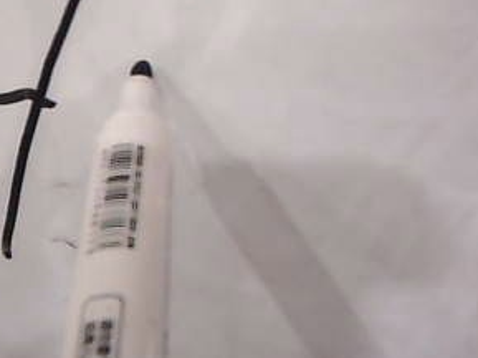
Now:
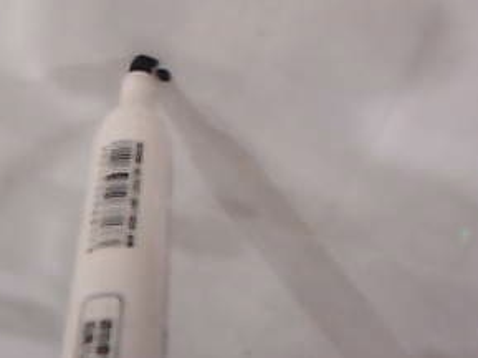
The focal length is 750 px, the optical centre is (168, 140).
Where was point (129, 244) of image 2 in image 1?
moved
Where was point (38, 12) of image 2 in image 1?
out of view
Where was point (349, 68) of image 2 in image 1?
out of view
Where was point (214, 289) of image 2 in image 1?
out of view
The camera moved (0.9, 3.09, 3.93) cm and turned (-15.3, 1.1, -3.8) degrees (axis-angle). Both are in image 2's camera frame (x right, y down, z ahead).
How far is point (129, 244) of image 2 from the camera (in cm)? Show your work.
Same point in image 1: it moved, so can't triangulate
Estimated depth ≈ 11.7 cm
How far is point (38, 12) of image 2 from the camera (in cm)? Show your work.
Same point in image 1: out of view, so can't triangulate
Estimated depth ≈ 16.5 cm
